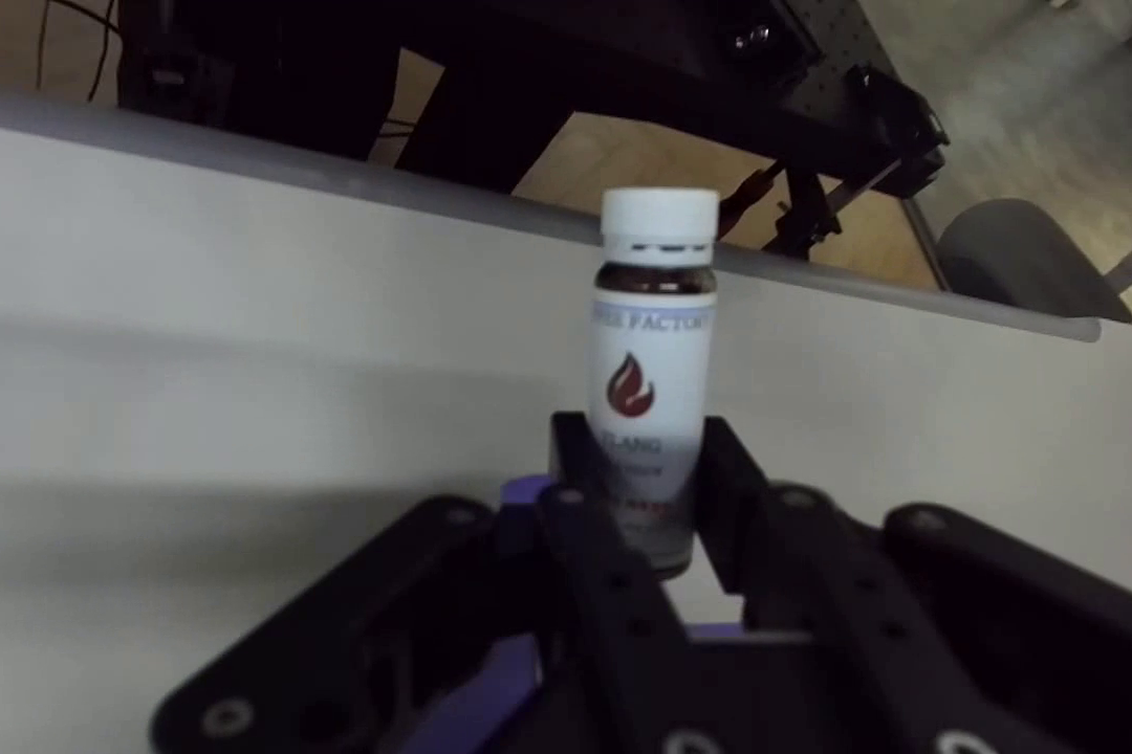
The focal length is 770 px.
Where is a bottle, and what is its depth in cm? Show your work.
Position in the image: (660, 221)
Edges: (589, 377), (706, 385)
Apparent span = √((706 − 589)² + (385 − 377)²) = 117 px
Actual span ≈ 2.3 cm
Distance = focal length × actual span ÷ apparent span = 770 × 2.3 ÷ 117 = 15.1 cm
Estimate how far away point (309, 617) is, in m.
0.096
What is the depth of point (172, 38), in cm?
35.3
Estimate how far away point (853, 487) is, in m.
0.456
